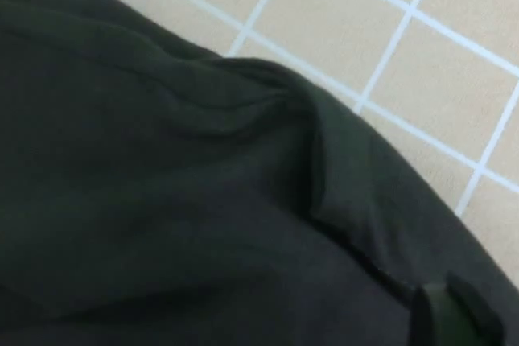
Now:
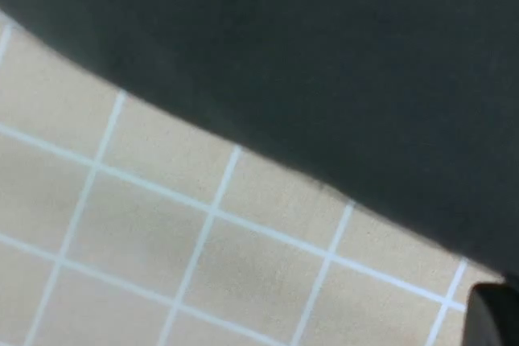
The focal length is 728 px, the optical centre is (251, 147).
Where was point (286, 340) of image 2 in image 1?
out of view
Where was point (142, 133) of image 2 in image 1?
out of view
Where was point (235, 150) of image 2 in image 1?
out of view
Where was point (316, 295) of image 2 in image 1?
out of view
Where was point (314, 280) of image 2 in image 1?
out of view
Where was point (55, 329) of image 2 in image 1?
out of view
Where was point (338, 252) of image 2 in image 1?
out of view
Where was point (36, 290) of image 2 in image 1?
out of view
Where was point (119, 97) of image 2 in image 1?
out of view
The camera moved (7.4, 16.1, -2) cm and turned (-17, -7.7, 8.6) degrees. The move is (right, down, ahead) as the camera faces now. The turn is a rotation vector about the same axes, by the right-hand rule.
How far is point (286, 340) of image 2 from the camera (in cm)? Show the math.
Match in image 1: out of view, so can't triangulate
Estimated depth ≈ 27.3 cm
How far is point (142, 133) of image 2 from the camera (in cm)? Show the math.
Match in image 1: out of view, so can't triangulate
Estimated depth ≈ 26.4 cm
